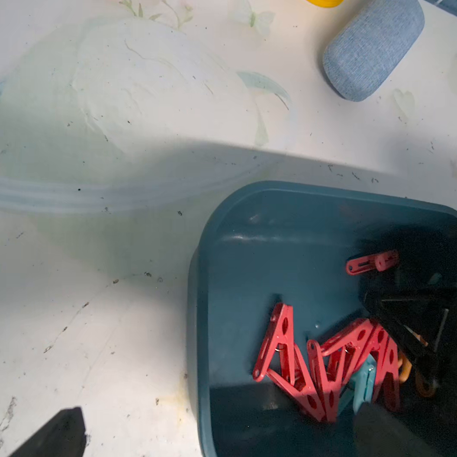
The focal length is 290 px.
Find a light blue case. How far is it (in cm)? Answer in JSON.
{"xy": [371, 46], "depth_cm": 26.9}
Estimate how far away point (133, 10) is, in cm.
22.8
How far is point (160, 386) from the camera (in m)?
0.193
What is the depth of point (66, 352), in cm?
17.7
